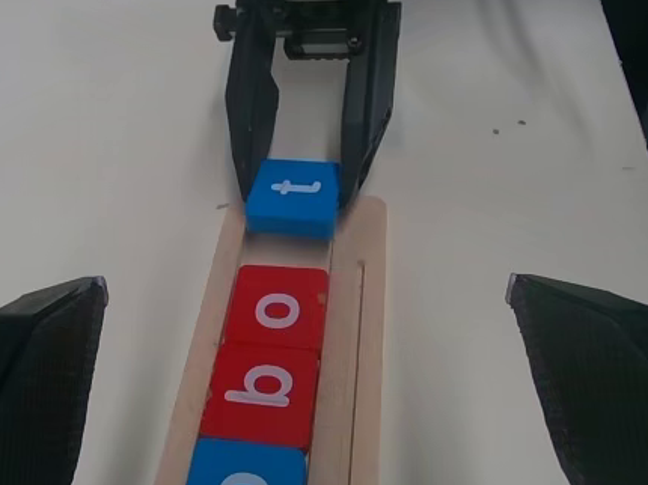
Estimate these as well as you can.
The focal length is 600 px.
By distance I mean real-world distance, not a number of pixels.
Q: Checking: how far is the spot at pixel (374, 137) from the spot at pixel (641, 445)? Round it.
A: 17 centimeters.
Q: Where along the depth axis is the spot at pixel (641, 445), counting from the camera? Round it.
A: 7 centimeters.
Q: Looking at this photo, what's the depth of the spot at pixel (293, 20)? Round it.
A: 23 centimeters.
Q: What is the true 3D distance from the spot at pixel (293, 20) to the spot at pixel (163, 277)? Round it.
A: 11 centimeters.
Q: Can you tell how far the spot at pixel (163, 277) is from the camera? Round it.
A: 23 centimeters.
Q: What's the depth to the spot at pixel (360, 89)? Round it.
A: 23 centimeters.
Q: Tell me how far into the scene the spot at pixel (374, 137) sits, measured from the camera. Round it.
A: 23 centimeters.
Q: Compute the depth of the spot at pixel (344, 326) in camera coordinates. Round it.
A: 21 centimeters.
